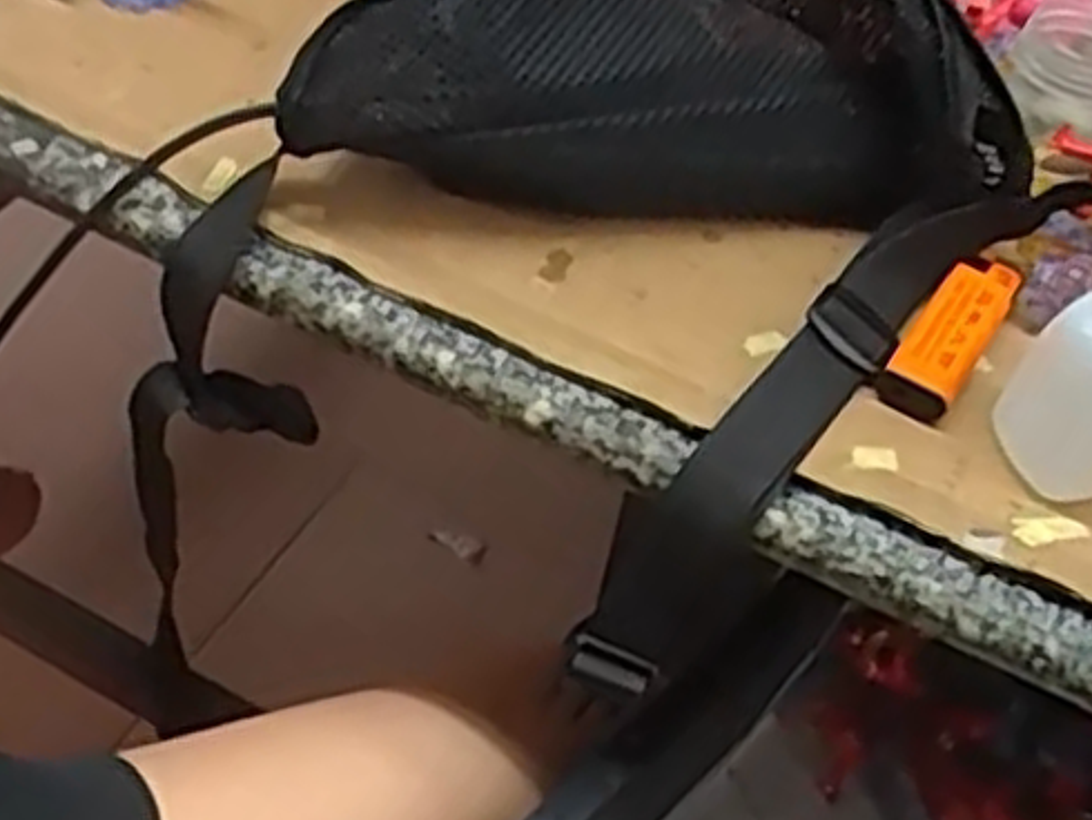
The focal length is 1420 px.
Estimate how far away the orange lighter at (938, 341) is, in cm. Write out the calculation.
Edge pixels: (995, 261), (901, 413)
Physical size ≈ 6.0 cm
Apparent size = √((995 − 901)² + (413 − 261)²) = 179 px
Depth = focal length × physical size / apparent size = 1420 × 6.0 / 179 = 47.6 cm
